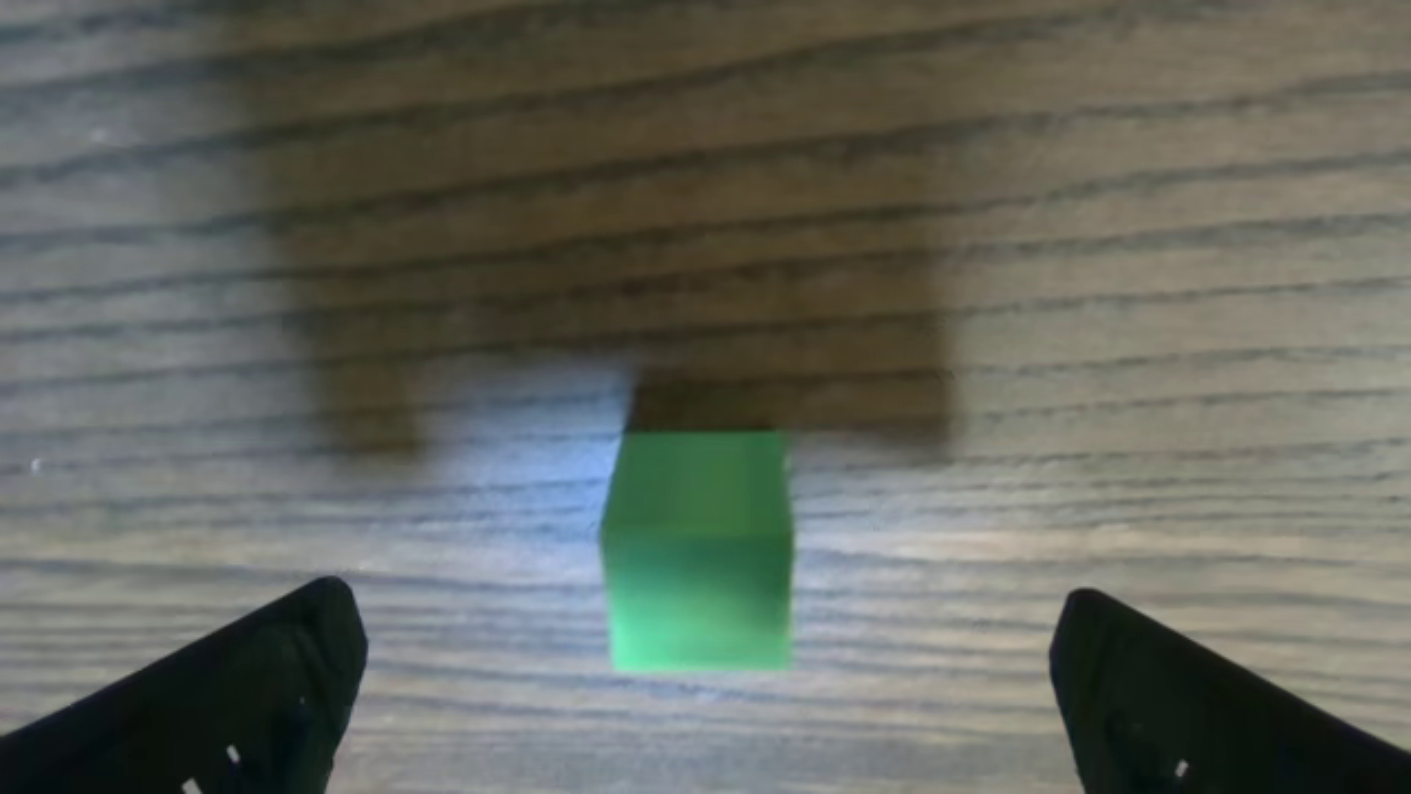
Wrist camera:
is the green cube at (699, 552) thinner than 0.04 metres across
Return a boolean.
True
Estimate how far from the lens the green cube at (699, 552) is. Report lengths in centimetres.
About 9.7 centimetres.
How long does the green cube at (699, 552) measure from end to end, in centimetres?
around 3.7 centimetres
